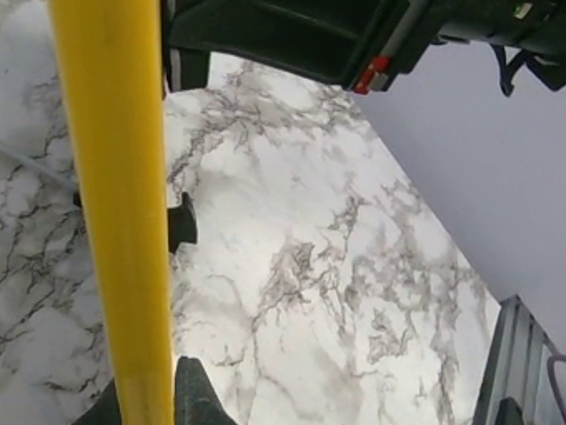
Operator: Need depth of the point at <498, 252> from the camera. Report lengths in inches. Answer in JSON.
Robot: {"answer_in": 32}
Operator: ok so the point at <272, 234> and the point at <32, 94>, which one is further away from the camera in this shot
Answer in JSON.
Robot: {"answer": "point at <272, 234>"}
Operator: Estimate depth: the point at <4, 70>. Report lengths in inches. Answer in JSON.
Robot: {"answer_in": 14}
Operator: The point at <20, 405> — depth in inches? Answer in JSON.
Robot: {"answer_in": 10}
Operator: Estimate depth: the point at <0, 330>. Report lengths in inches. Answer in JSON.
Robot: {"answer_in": 10}
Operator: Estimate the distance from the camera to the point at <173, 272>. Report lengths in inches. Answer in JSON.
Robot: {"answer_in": 15}
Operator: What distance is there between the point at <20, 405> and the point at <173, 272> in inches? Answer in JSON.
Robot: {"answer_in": 5}
